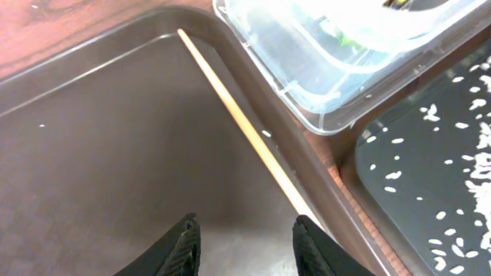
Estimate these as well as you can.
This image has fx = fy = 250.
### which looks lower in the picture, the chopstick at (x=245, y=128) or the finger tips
the finger tips

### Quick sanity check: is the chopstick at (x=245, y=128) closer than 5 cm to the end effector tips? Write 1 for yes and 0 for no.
0

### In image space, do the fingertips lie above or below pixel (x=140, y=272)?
above

